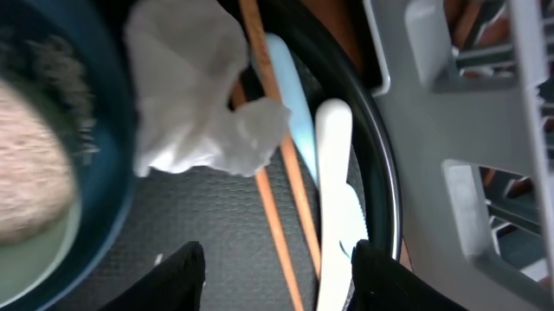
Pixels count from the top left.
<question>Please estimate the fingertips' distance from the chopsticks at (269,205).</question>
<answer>3.0 inches</answer>
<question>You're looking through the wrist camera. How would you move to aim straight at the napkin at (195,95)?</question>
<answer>left 1.4 inches, up 1.6 inches</answer>
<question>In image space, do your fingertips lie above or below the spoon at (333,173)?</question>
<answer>below</answer>
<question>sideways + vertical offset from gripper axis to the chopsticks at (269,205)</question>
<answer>left 0.2 inches, down 1.2 inches</answer>
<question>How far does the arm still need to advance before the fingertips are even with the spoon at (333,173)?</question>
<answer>2.9 inches</answer>
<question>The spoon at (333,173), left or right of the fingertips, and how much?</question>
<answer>right 1.3 inches</answer>
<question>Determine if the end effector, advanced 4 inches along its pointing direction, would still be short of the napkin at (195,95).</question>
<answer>no</answer>
